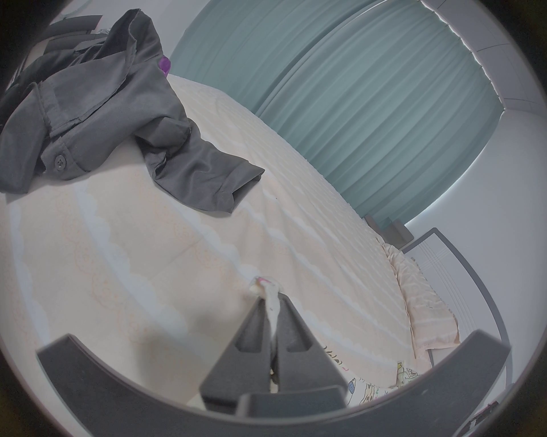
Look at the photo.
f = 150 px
Operator: What distance is the spot at pixel [329, 203] from the camera at?
[a] 0.55 metres
[b] 1.11 metres
Robot: a
Operator: If I'm looking through this camera, how far away is the spot at pixel [367, 188]?
[a] 1.17 metres
[b] 0.68 metres
[c] 2.00 metres
Robot: a
Operator: Checking: how far is the spot at pixel [329, 203] from the spot at pixel [175, 126]?
[a] 1.13 metres
[b] 4.98 metres
[c] 2.37 metres
[d] 0.54 metres
Robot: d
